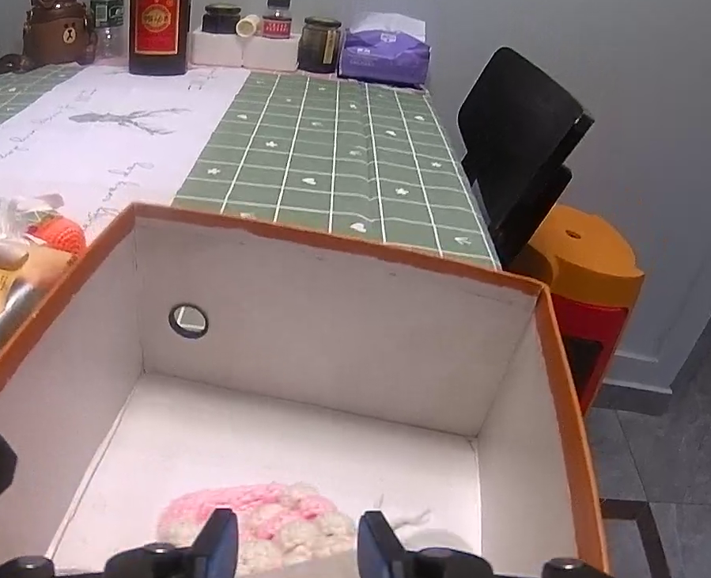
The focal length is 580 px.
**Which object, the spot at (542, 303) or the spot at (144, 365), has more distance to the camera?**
spot at (144, 365)

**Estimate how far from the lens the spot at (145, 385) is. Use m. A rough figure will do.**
0.34

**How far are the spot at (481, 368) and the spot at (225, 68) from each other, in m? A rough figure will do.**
0.82

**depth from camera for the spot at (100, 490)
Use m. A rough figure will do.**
0.27

